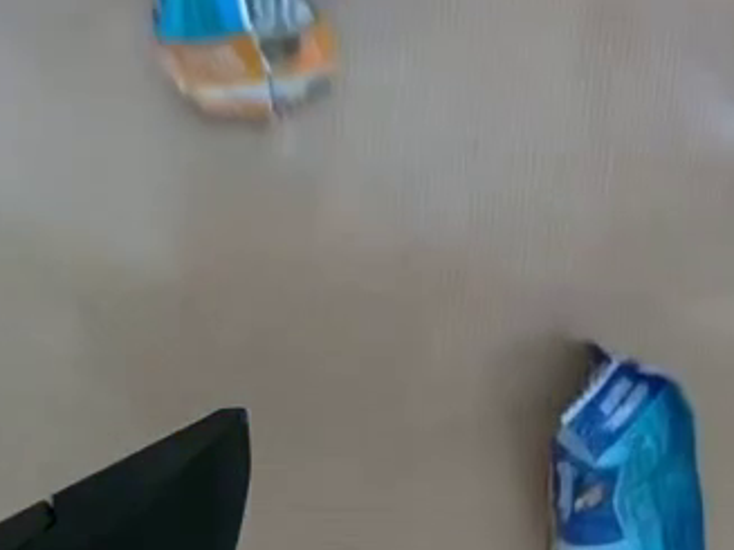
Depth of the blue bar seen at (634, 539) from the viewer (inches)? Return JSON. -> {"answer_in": 6.6}
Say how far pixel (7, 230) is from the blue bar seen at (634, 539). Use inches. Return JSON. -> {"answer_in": 6.2}
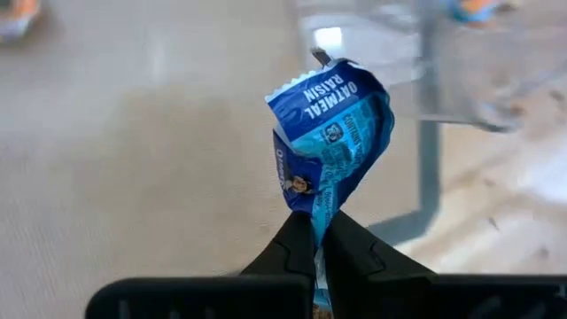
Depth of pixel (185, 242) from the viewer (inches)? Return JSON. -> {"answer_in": 6.7}
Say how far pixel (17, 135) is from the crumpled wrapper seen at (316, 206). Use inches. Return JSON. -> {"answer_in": 5.5}
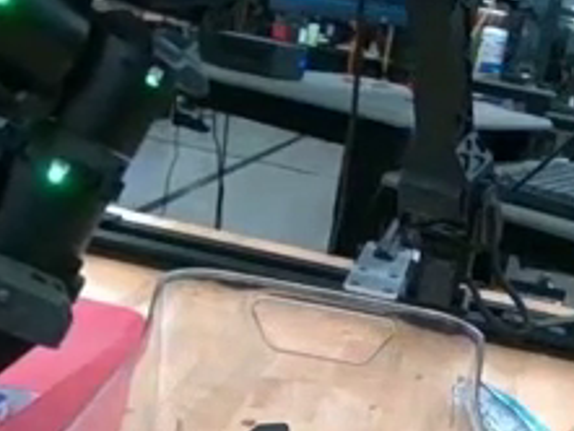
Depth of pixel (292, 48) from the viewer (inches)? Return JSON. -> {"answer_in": 51.9}
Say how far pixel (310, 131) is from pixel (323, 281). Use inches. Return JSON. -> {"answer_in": 17.5}
